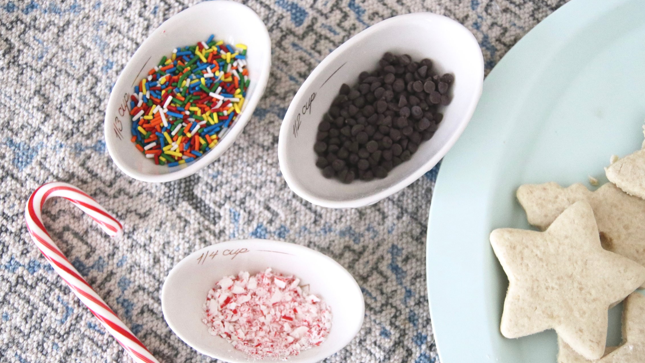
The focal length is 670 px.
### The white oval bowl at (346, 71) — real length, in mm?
approx. 122 mm

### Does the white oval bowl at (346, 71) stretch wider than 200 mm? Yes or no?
no

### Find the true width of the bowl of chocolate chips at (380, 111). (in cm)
approx. 7.9 cm

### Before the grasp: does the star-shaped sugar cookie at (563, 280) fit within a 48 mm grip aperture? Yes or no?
no

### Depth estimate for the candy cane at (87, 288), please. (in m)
approx. 0.355 m

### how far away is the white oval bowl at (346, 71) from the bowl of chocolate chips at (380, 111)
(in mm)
approx. 29 mm

